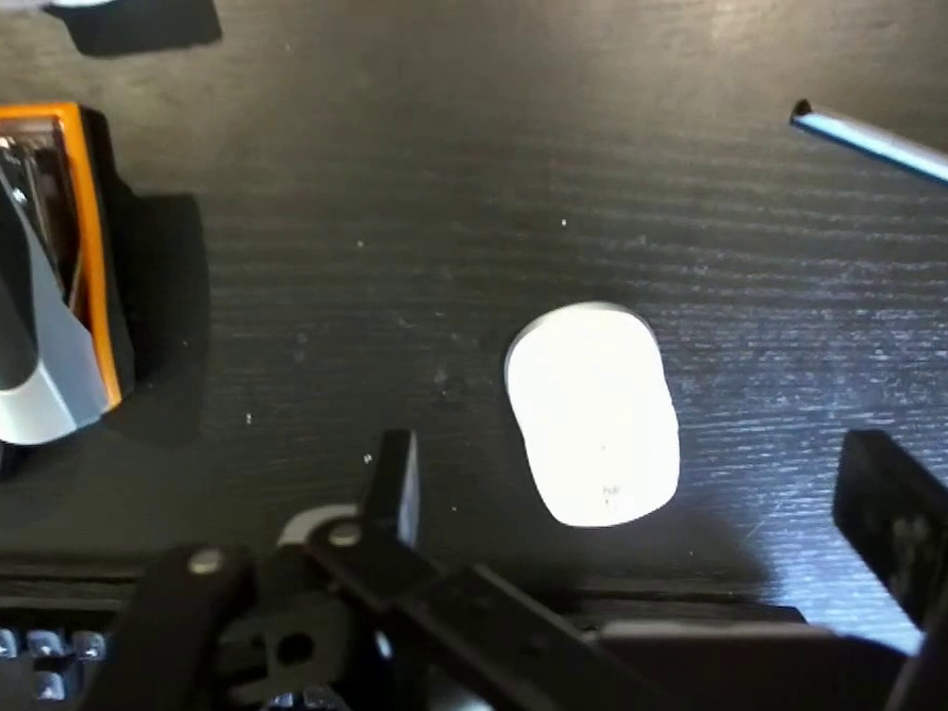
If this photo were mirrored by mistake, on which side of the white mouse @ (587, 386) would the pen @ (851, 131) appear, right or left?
left

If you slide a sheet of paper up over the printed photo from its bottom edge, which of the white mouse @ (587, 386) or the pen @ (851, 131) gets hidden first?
the white mouse

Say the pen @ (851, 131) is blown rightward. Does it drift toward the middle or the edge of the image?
the edge

